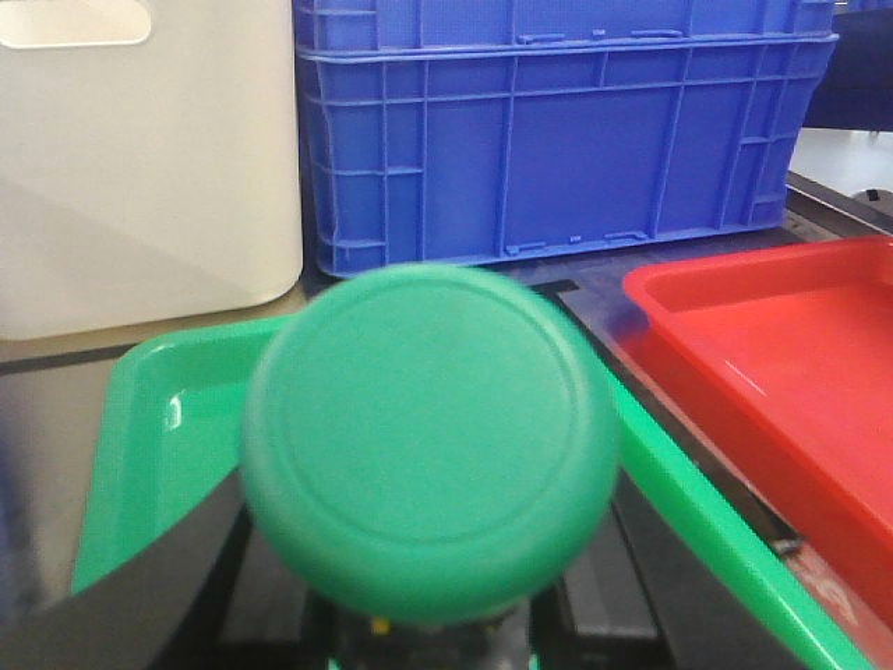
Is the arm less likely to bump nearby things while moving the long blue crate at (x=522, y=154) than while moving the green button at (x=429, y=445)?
no
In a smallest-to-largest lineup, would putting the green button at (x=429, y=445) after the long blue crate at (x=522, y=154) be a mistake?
yes
